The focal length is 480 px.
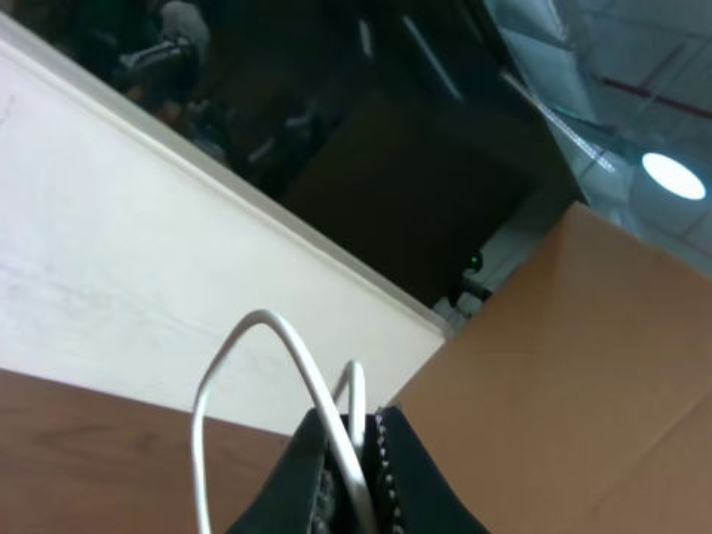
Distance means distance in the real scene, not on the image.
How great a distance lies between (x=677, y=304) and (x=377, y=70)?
0.604m

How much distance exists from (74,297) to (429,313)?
2.180 ft

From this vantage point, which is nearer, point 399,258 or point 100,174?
point 100,174

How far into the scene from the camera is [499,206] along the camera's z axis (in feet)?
3.411

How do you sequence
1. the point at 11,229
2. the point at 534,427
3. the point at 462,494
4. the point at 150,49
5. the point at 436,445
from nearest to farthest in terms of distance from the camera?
the point at 11,229
the point at 150,49
the point at 534,427
the point at 462,494
the point at 436,445

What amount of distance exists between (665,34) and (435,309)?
1.218 metres

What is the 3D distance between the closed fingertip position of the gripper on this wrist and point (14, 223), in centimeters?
58.9

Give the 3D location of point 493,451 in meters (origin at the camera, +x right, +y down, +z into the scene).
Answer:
(0.254, 0.343, 0.890)

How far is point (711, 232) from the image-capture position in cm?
203.7

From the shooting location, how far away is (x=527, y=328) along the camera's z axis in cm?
90.6

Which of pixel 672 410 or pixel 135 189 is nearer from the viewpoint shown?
pixel 135 189

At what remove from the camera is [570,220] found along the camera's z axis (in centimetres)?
91.4

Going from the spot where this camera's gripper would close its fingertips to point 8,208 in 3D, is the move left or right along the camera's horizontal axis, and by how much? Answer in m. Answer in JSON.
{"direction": "left", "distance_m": 0.381}

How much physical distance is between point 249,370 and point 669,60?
5.420 feet

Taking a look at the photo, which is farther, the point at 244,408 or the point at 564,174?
the point at 564,174

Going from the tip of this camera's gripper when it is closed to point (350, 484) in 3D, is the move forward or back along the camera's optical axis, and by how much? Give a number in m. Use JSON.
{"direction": "back", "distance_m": 0.022}

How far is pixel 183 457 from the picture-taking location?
0.725 metres

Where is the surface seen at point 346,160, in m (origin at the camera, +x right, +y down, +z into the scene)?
(-0.017, -0.182, 0.828)

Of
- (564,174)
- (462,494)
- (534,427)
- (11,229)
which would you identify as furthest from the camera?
(564,174)

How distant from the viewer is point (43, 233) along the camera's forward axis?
556 mm

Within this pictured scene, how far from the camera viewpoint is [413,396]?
105.2 centimetres

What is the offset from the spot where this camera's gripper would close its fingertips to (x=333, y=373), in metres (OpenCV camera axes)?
(-0.045, 0.175, 0.856)

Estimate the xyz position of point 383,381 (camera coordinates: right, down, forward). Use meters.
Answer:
(0.059, 0.250, 1.047)

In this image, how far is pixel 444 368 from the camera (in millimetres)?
1020

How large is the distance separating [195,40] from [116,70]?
0.108 m

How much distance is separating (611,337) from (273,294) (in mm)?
564

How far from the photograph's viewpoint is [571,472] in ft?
2.582
